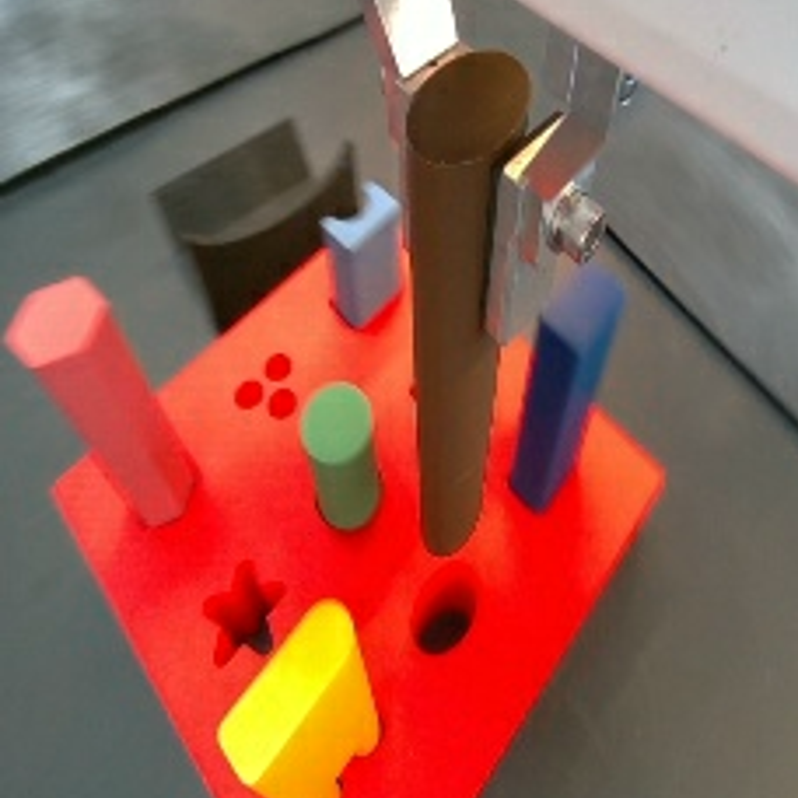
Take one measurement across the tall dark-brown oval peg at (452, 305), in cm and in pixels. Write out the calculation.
True size ≈ 14.9 cm
Opposite edges: (430, 547), (475, 55)
Size in pixels = √((475 - 430)² + (547 - 55)²) = 494 px
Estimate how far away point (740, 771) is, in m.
0.27
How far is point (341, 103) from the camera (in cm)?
52.1
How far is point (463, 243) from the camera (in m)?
0.13
